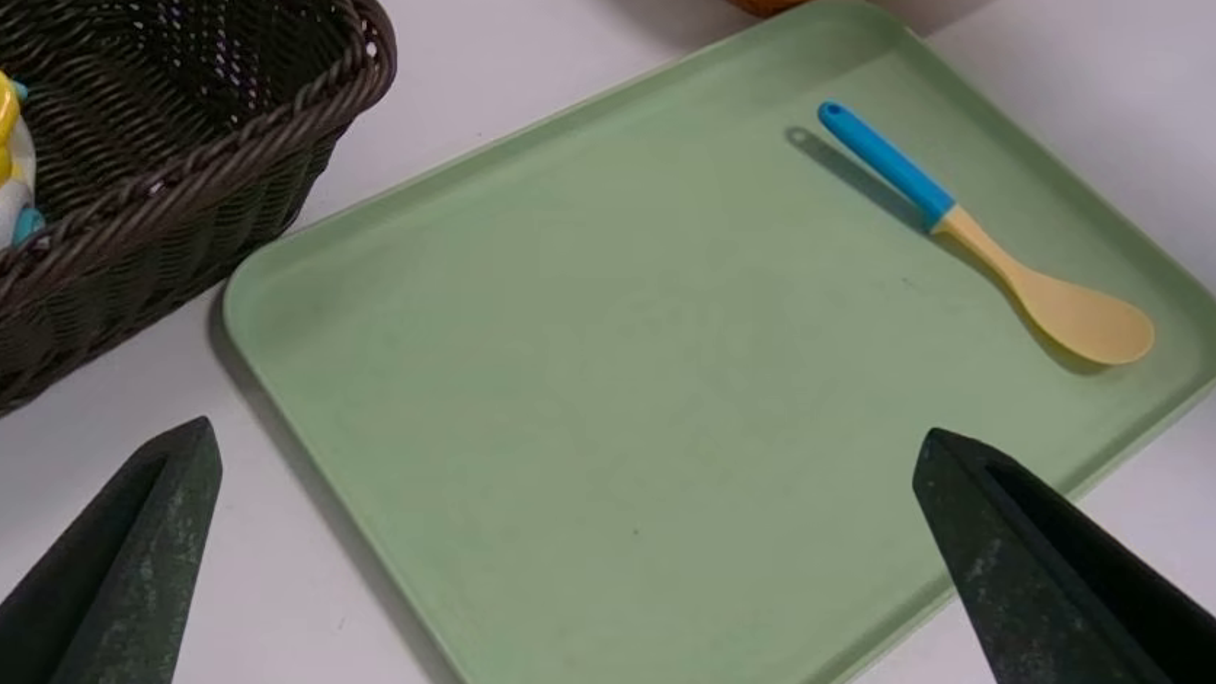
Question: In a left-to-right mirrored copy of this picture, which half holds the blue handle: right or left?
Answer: left

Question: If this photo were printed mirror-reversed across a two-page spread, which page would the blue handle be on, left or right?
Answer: left

